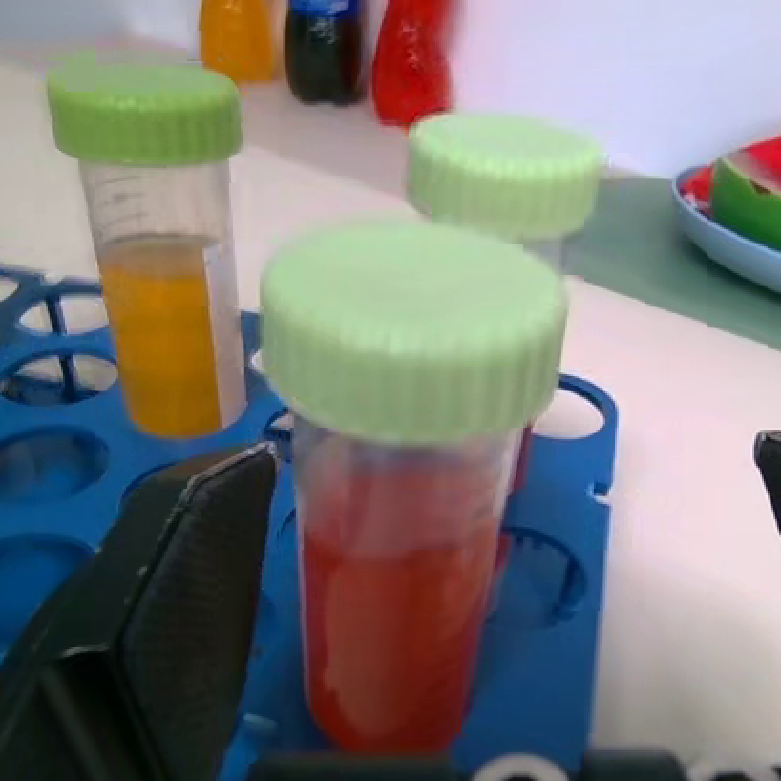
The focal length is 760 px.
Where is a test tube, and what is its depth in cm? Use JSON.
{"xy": [149, 128], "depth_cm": 13.1}
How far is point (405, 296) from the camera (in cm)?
6.9
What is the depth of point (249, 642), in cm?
9.8
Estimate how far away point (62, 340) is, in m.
0.198
